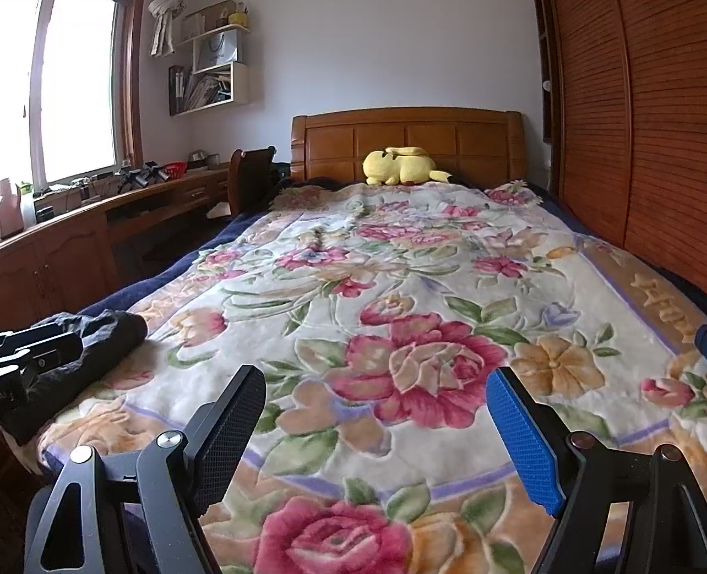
[request] what is distance of the point at <360, 335> to the camera
(Unit: m) Number only.
[reply] 0.51
[request] nearer the camera? the point at <587, 143> or the point at <262, 129>
[reply] point at <587, 143>
[request] Is it the point at <535, 49> or the point at <247, 31> that's closer to the camera?
[reply] point at <535, 49>
[request] Roughly how far is the point at <587, 143> from the point at <247, 31> in the actual scene, in m? Number only.
[reply] 2.18
[request] What's the camera's distance to the point at <260, 108>, in m? Number only.
[reply] 1.99
[request] Tell me the distance between the camera and the point at <349, 94>. (Unit: m) Number only.
[reply] 1.86
[request] Find the distance between the point at <535, 49> and the point at <262, 129>. (Unit: m) Number only.
[reply] 1.86
